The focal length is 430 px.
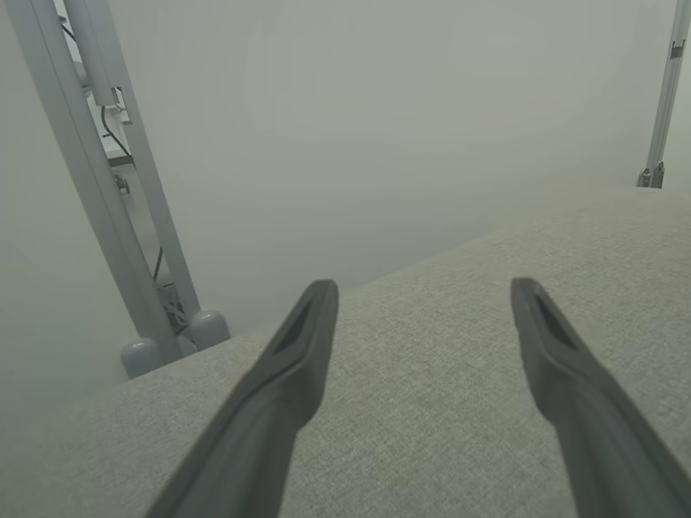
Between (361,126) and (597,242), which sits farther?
(361,126)

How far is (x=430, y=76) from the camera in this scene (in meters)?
0.602

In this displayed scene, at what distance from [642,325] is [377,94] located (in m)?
0.456

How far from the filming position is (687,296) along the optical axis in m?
0.244

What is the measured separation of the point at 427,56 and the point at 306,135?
0.204 metres

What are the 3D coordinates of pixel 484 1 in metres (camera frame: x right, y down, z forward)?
(0.197, -0.373, 0.596)

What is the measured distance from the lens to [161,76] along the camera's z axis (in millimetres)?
472

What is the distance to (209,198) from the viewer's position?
537 mm

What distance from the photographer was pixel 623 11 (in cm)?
72.0

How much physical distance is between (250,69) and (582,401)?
51.5 cm

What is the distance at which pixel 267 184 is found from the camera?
55.9cm

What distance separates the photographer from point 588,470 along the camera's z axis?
0.061 m

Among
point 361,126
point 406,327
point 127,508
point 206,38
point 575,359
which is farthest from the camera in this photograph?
point 361,126

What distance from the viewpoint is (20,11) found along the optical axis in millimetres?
404

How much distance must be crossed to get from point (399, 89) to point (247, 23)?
206 millimetres

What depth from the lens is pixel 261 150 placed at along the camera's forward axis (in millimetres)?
541

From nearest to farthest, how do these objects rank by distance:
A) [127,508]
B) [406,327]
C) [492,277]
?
1. [127,508]
2. [406,327]
3. [492,277]

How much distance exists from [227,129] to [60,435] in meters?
0.355

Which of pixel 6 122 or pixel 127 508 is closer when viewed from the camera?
pixel 127 508

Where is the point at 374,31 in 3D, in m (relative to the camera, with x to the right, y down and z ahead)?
(0.037, -0.286, 0.546)

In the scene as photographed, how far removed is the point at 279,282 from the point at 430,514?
0.477m

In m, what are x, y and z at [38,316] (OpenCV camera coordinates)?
(-0.302, 0.057, 0.490)
